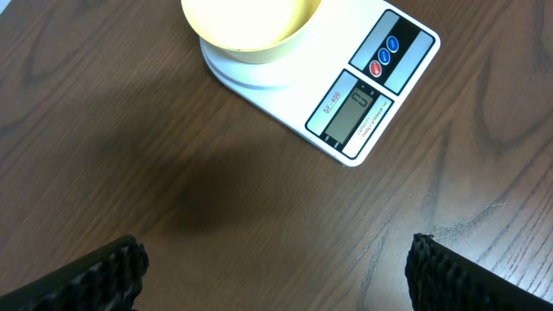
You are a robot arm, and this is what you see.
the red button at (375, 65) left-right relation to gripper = Right.
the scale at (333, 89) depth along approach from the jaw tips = 7.4 inches.
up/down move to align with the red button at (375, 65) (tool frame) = 1.3 inches up.
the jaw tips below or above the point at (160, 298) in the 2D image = Above.
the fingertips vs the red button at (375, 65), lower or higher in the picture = Lower.
